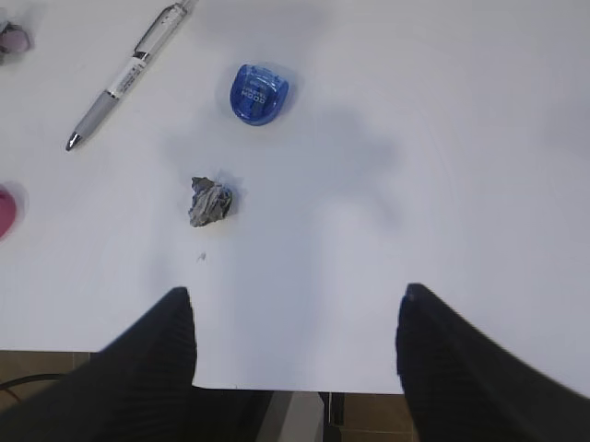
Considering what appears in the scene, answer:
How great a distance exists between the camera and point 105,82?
35.0 cm

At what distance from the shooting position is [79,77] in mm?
353

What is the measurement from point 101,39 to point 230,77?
10.6cm

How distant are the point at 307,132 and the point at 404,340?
23.6 centimetres

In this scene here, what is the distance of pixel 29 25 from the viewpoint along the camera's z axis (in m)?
0.358

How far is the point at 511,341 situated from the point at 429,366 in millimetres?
253

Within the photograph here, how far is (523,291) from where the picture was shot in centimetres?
31.1

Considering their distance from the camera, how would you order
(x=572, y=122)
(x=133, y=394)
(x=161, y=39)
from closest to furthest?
(x=133, y=394) → (x=572, y=122) → (x=161, y=39)

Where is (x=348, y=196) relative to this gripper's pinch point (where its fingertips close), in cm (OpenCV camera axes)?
(3.9, -3.1, 20.5)

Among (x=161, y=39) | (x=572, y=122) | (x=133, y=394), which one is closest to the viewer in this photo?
(x=133, y=394)

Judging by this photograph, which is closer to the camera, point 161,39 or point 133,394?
point 133,394

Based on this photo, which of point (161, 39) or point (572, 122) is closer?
point (572, 122)

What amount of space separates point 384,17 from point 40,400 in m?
0.320

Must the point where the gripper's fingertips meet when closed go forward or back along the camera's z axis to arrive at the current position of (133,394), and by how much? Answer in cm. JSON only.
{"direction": "back", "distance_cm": 4.2}

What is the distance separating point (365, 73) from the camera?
326 mm

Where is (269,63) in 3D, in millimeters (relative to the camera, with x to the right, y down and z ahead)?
(-20, -104, 335)

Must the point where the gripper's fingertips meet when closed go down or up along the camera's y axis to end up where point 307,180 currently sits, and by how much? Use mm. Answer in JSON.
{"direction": "up", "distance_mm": 42}

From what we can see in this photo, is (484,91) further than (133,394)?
Yes

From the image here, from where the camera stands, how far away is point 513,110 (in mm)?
314

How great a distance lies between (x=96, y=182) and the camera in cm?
35.0

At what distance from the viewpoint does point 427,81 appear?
1.053 feet

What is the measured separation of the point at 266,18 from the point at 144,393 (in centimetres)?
30.5

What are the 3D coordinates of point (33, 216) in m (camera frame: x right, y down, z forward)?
(-0.204, 0.010, 0.355)

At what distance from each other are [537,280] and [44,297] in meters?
0.361

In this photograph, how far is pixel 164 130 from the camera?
344 millimetres

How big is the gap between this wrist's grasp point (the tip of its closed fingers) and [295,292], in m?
0.212

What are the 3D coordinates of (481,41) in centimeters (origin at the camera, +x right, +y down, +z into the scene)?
(12.9, -11.3, 31.7)
